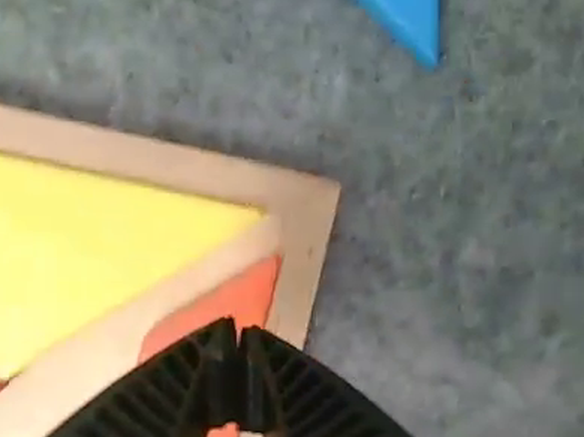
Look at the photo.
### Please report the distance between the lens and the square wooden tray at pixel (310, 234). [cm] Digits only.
14.5

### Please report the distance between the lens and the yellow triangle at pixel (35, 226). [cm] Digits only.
14.3

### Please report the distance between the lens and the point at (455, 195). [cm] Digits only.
15.3

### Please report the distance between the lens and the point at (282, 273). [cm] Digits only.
14.5

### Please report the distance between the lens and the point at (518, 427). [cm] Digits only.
15.9

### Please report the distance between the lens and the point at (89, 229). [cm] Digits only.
14.3

